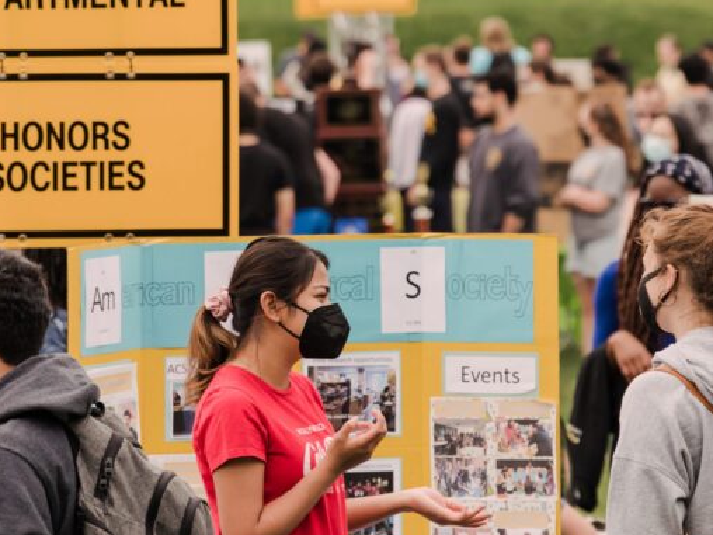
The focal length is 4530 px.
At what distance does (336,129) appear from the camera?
31371mm

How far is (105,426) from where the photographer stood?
8.79 meters

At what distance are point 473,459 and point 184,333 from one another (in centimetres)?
83

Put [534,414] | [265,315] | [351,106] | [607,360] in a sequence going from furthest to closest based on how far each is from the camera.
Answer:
[351,106] → [607,360] → [534,414] → [265,315]

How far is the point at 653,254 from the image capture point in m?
9.72

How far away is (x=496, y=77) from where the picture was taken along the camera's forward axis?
28.0 meters

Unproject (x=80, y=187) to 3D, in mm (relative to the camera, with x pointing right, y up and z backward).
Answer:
(-742, 215, -12198)

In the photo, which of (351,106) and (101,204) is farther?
(351,106)

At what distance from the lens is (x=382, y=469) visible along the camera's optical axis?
11.8 metres

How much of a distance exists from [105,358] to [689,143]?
15536 millimetres

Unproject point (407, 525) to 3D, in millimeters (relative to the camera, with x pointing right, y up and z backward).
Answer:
(135, -682, -11964)

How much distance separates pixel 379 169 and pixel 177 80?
19.1 metres

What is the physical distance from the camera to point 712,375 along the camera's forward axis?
9.31 meters

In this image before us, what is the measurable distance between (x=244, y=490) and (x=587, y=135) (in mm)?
20128

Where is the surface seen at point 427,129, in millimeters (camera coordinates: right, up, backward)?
(535, 1038, -34181)

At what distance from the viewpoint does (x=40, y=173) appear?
12.2 meters

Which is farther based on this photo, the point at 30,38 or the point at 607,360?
the point at 607,360

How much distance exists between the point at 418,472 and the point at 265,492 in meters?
2.29

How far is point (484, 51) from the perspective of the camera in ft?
183

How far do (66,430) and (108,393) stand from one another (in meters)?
3.05

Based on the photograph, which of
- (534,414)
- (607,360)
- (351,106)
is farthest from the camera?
(351,106)

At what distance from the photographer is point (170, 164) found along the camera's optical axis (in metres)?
12.3

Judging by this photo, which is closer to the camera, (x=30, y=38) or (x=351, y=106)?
(x=30, y=38)
